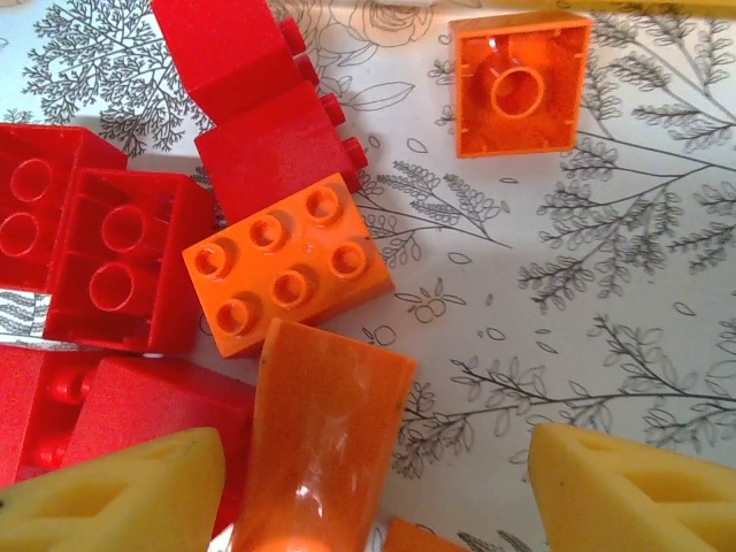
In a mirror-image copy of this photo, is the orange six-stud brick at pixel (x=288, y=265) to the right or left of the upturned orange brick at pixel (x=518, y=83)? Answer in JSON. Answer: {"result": "right"}
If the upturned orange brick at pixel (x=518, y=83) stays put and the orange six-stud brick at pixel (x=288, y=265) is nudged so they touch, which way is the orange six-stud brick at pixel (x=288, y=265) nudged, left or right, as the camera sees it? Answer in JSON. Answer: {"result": "right"}
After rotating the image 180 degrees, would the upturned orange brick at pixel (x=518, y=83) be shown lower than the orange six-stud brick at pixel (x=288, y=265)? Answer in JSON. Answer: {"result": "yes"}
